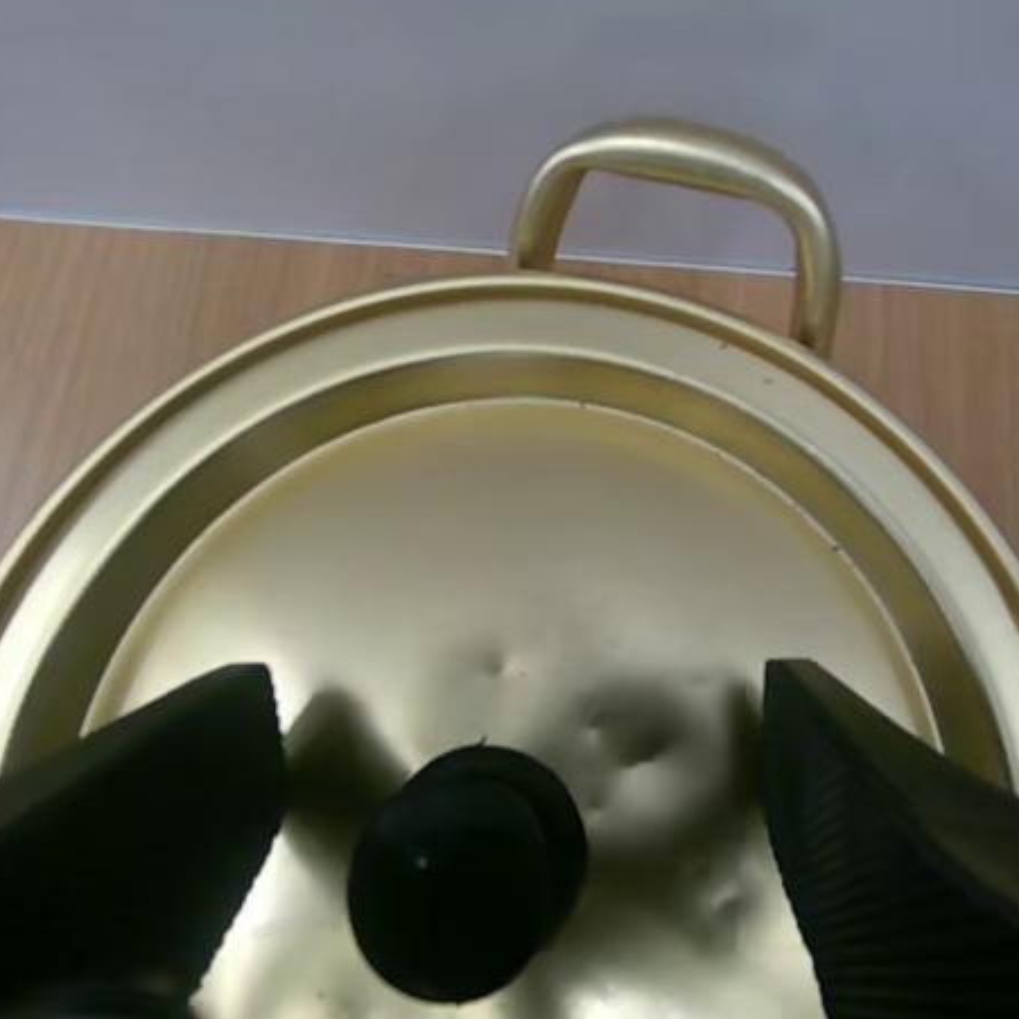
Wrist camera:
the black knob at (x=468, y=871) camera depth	10 cm
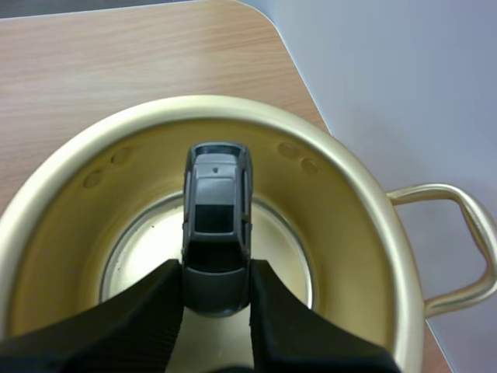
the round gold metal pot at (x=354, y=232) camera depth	14 cm
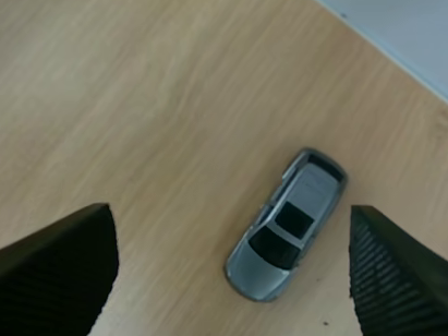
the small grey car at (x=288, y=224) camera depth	17 cm
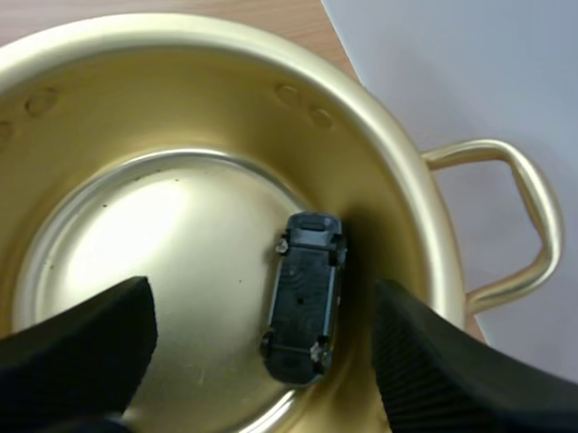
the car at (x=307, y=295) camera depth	16 cm
